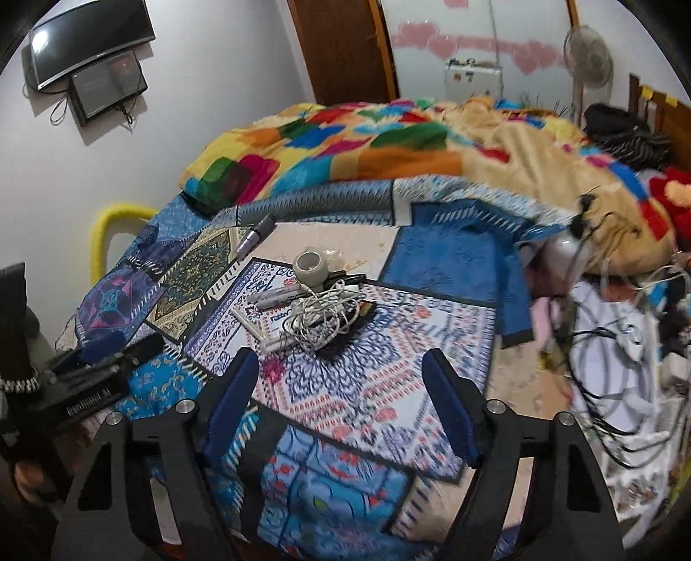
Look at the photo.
the surface at <228, 386> vs the surface at <488, 425> depth delta: 22 millimeters.
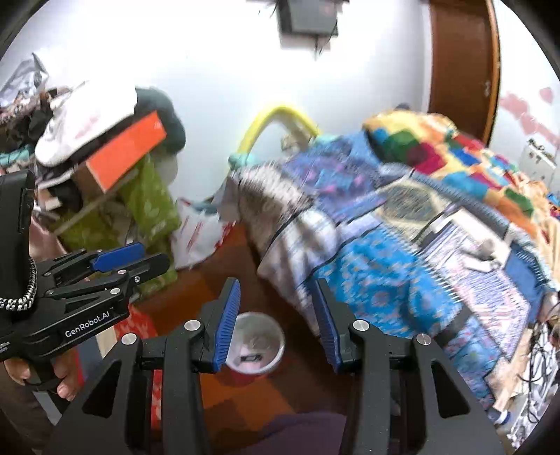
the surface at <243, 122> vs the surface at <203, 363> depth delta: 1003 millimeters.
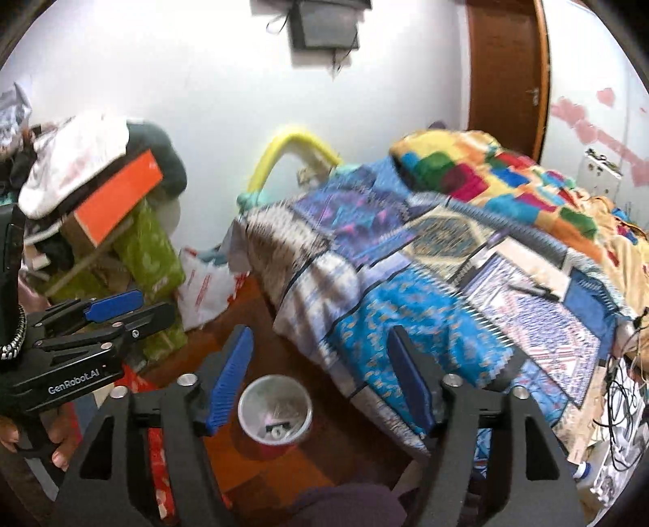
the surface at <322, 99> vs the surface at <486, 212> depth delta: 552 millimeters.
